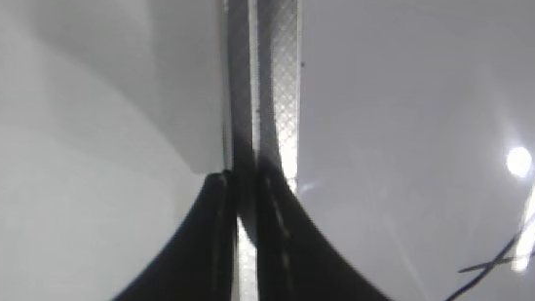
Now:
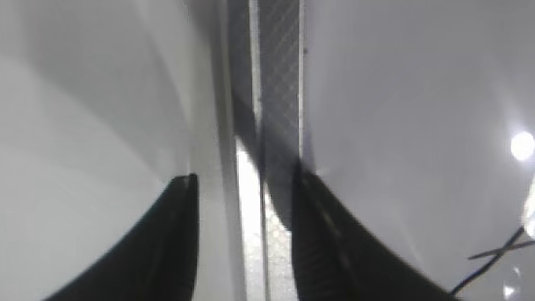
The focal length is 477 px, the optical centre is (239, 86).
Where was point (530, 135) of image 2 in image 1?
[527, 151]
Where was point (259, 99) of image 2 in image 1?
[257, 111]
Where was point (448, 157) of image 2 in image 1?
[443, 170]
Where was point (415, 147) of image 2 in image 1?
[411, 160]
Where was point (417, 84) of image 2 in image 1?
[413, 98]
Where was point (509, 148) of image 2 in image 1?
[504, 163]
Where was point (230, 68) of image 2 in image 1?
[230, 82]
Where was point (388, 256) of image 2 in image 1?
on the gripper
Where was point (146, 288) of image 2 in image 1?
on the gripper
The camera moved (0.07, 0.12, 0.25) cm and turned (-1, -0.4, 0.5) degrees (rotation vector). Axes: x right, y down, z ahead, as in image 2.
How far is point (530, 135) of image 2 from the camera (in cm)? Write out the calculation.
Same point in image 1: (527, 151)
Lens distortion: small
Without the rotation = (527, 151) rotated by (1, 0.4, -0.5) degrees = (531, 140)
Disparity in y = 140 - 135 = 5 px, too small to triangulate
Depth ≈ 12.3 cm
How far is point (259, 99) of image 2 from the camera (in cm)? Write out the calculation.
Same point in image 1: (257, 111)
Lens distortion: small
Without the rotation = (257, 111) rotated by (1, 0.4, -0.5) degrees = (261, 102)
Disparity in y = 102 - 99 = 3 px, too small to triangulate
Depth ≈ 11.6 cm
